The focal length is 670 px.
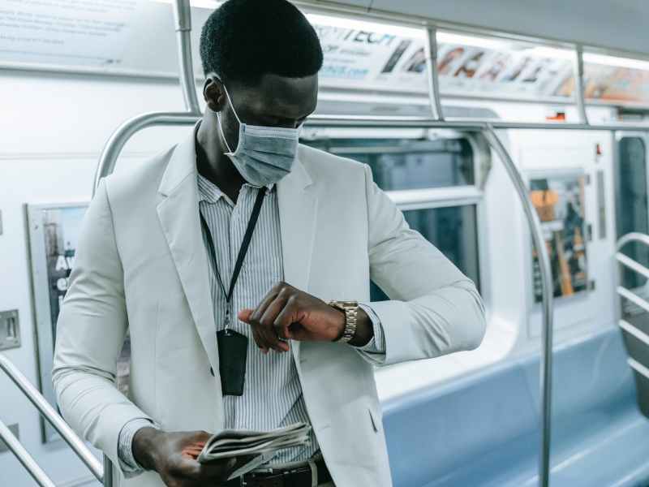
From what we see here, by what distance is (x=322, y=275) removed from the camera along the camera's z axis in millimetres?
1348

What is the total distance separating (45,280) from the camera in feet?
9.23

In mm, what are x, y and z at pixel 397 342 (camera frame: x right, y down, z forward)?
(139, 190, 1277)

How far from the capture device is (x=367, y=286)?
140 centimetres

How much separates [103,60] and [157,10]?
31 centimetres

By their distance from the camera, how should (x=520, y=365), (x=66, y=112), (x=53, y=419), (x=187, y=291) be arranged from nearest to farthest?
(x=187, y=291), (x=53, y=419), (x=66, y=112), (x=520, y=365)

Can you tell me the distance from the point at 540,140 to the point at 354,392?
4220 mm

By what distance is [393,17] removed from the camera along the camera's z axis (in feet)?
7.36

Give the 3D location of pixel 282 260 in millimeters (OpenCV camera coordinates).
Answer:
(-83, 33, 1322)

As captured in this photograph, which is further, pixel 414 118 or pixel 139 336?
pixel 414 118

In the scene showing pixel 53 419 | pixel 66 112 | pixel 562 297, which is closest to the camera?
pixel 53 419

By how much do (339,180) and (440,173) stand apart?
3.22m

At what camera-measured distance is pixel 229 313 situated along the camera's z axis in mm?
1307

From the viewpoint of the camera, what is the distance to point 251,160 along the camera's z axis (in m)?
1.32

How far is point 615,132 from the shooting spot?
227 inches

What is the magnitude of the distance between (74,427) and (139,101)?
6.66 feet

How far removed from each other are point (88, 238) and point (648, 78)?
557 centimetres

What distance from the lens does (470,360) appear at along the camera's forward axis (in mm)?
4824

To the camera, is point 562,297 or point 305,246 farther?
point 562,297

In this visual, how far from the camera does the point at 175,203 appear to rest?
1.32m

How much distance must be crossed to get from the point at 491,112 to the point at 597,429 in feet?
8.23

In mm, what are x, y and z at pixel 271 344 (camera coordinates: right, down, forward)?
(-94, 180, 1190)

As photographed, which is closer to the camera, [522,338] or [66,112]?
[66,112]
